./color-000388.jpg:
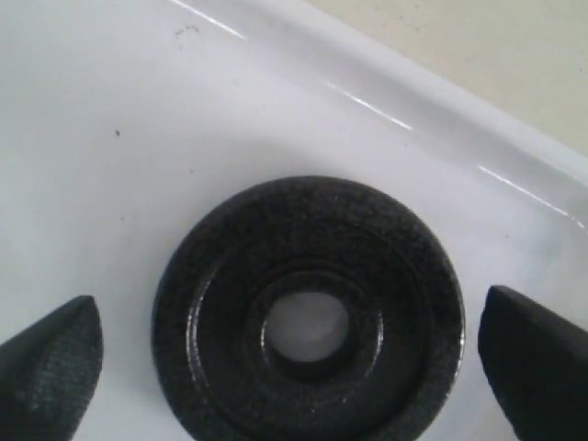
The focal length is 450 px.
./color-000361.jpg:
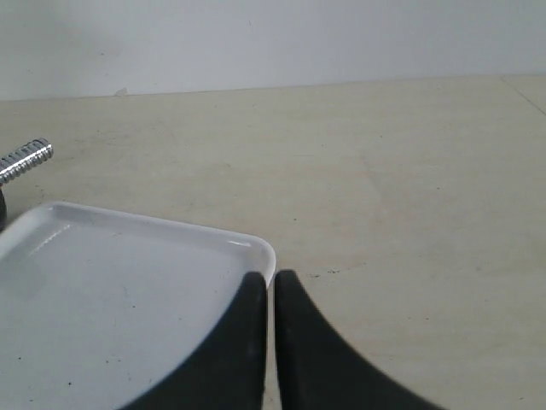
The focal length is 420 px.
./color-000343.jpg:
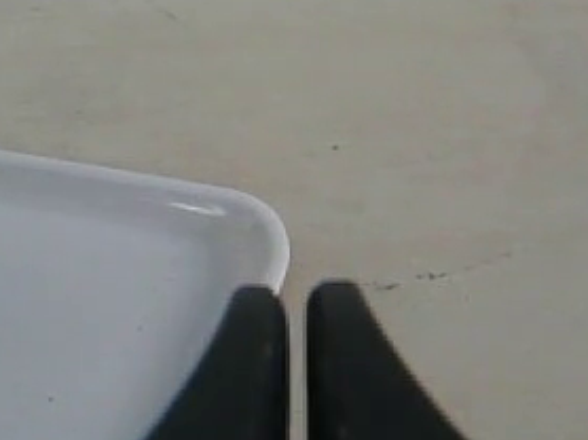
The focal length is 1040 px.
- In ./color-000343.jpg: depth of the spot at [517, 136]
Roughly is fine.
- I'd say 41 cm.
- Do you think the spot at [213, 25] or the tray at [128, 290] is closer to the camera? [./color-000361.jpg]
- The tray at [128, 290] is closest.
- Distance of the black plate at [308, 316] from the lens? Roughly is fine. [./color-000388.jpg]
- Around 15 cm.
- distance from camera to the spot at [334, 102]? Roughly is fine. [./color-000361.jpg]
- The camera is 62 cm from the spot at [334, 102].
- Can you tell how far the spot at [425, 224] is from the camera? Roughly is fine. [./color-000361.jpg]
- It's about 39 cm away.
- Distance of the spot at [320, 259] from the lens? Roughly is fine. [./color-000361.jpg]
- Somewhere near 37 cm.
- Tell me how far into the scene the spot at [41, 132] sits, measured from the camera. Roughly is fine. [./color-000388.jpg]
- About 14 cm from the camera.
